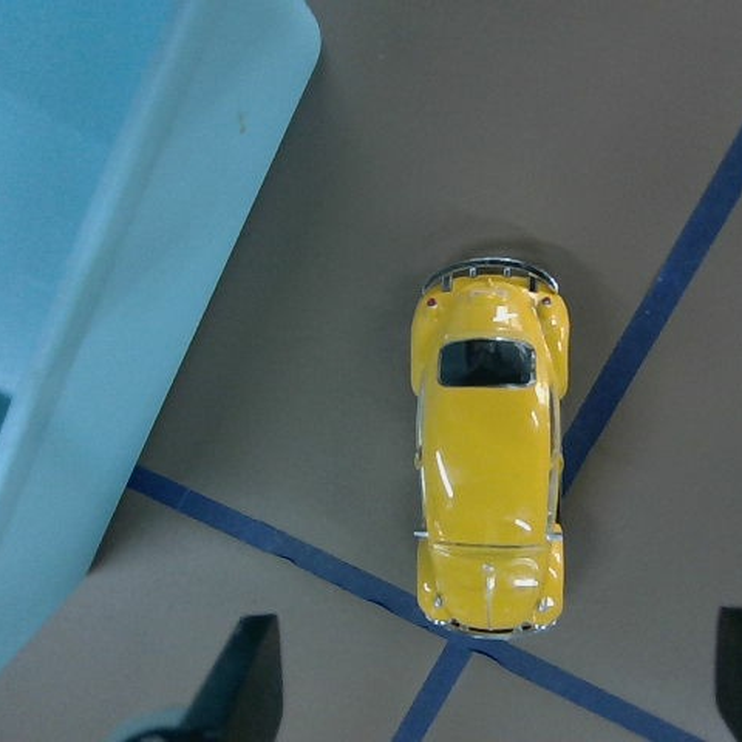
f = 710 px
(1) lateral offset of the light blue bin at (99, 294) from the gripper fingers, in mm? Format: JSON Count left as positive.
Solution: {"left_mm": 81}
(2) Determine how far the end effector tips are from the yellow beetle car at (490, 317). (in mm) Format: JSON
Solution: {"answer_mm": 85}
